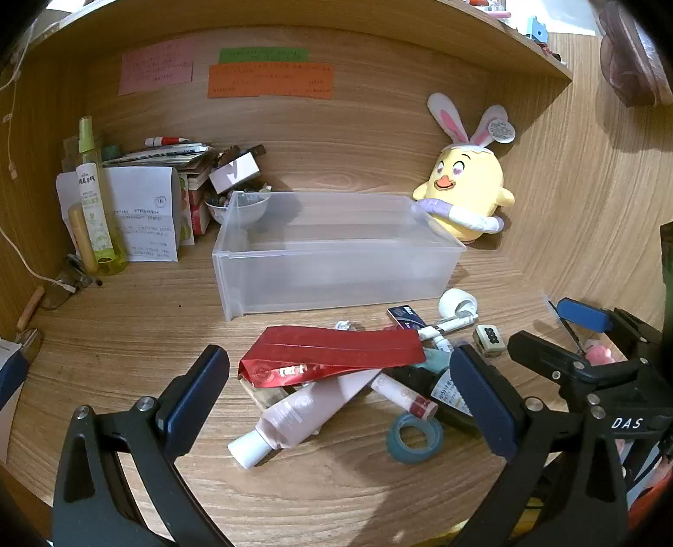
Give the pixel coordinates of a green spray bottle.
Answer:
(95, 200)

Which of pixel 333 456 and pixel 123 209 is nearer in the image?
pixel 333 456

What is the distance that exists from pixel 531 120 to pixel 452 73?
17.5cm

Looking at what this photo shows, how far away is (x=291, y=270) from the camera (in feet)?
0.768

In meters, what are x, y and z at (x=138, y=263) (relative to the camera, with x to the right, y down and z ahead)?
(-0.284, -0.013, 0.305)

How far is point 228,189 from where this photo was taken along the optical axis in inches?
14.12

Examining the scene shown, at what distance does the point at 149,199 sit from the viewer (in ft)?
0.867

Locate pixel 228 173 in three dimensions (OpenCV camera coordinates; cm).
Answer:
(-15.7, -14.6, 34.7)

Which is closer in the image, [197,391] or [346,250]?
[197,391]

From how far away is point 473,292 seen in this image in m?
0.329

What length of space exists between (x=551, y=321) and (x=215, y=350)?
1.320 ft

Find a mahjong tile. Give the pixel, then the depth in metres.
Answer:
[490, 338], 0.237 metres

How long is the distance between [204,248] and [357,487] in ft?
1.139

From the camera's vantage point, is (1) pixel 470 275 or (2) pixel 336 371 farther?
(1) pixel 470 275

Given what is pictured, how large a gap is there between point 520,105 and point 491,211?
22.1 centimetres

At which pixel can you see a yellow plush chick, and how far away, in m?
[468, 191], 0.370 m

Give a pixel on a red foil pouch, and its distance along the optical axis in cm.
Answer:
(336, 353), 17.5 cm

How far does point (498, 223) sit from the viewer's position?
36.5 cm

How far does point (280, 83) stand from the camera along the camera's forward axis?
1.131 ft

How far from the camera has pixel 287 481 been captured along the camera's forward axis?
0.438 ft

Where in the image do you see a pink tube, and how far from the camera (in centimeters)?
(297, 414), 15.8 centimeters

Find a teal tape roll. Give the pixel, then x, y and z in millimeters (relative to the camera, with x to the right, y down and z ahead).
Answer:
[414,438], at (58, 123, 165)

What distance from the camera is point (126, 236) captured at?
0.939ft
